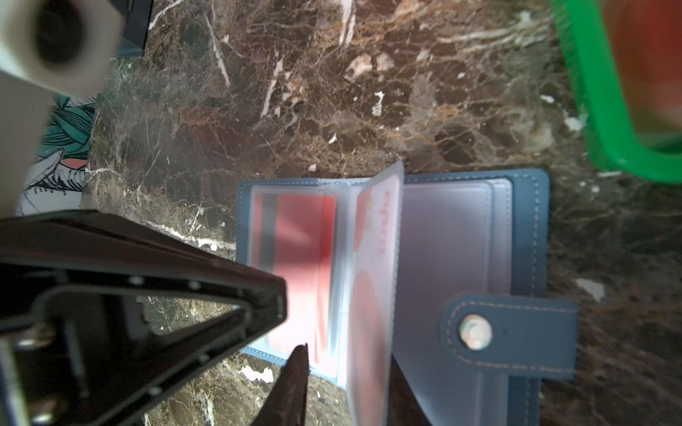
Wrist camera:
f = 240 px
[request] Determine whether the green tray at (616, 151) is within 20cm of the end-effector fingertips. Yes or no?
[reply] Yes.
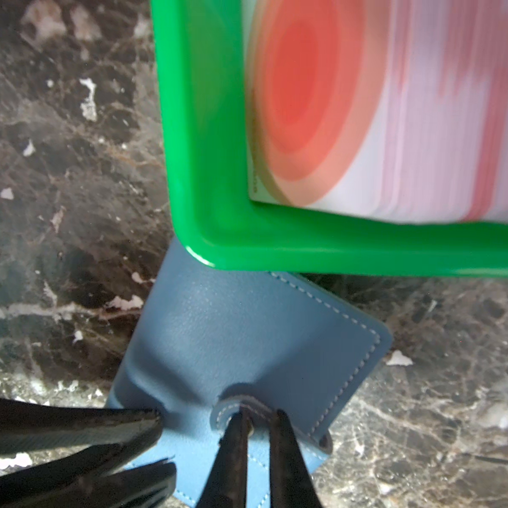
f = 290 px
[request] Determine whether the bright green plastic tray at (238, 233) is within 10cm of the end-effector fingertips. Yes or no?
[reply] Yes.
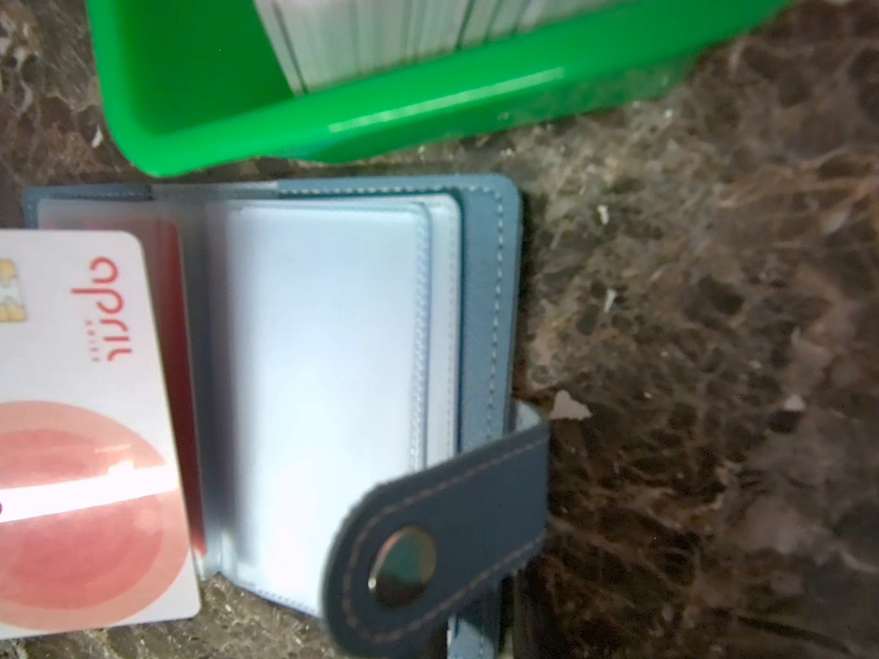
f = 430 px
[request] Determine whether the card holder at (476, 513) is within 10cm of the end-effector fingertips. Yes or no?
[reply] Yes.
